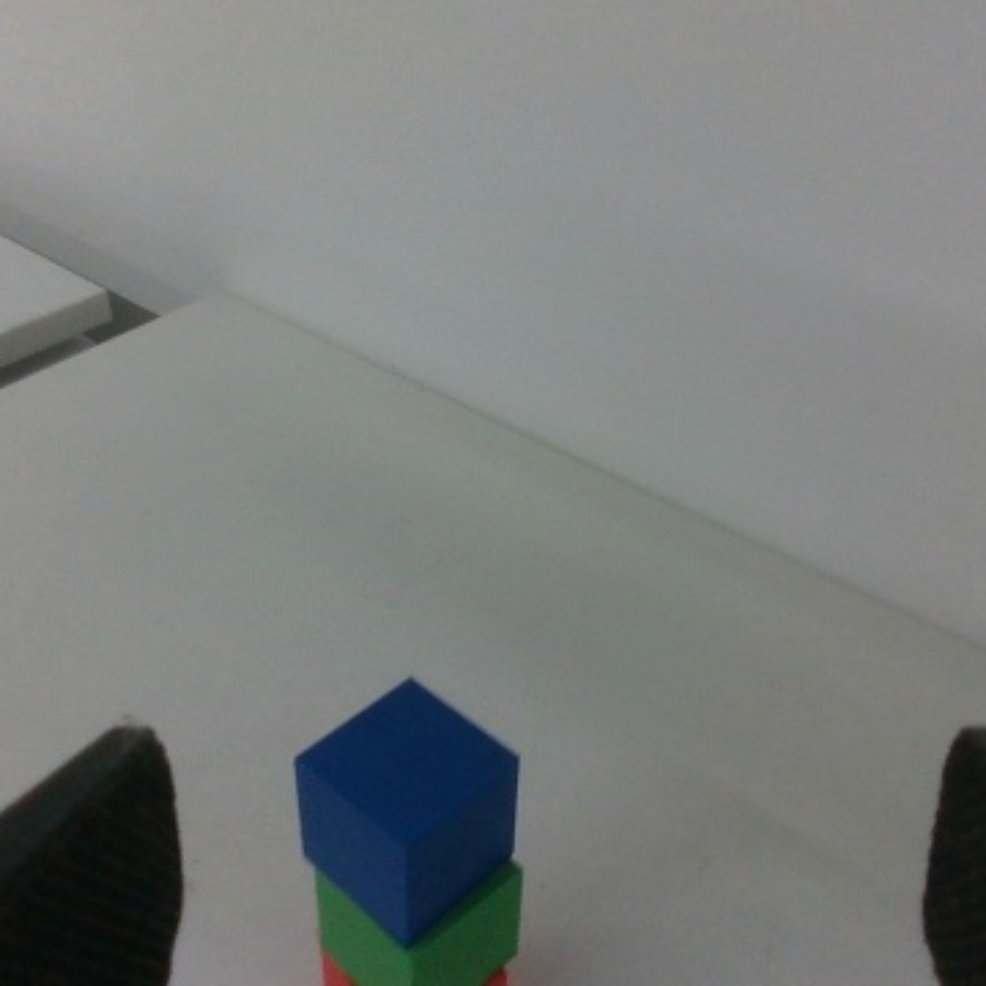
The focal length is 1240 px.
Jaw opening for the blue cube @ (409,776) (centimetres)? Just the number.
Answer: 7.0
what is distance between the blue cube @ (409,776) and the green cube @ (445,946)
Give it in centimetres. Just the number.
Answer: 6.6
